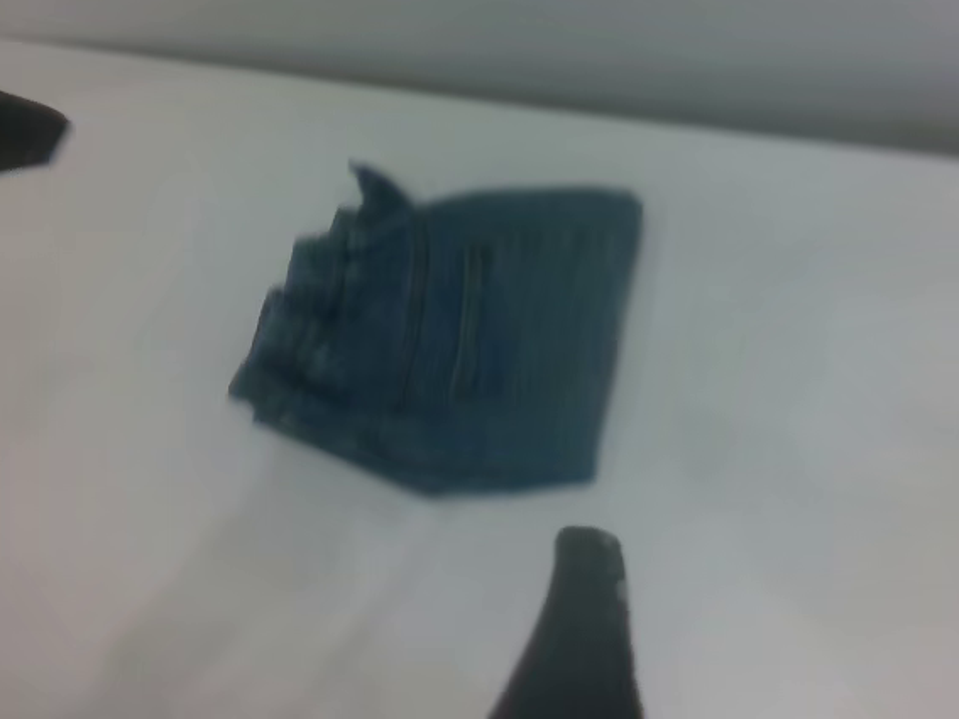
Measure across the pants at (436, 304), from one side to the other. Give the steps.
True size ≈ 22.6 cm
Edges: (402, 484), (458, 196)
Size in the image = sqrt((458 - 402)^2 + (484 - 196)^2) = 293 px
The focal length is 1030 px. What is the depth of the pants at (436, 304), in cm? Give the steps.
Distance from the camera = focal length * true size / size in the image = 1030 * 22.6 / 293 = 79.4 cm
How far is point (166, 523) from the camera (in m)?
0.746
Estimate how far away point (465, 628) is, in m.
0.657
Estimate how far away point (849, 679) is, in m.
0.582
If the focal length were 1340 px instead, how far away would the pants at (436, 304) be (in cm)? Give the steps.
Distance from the camera = focal length * true size / size in the image = 1340 * 22.6 / 293 = 103.4 cm
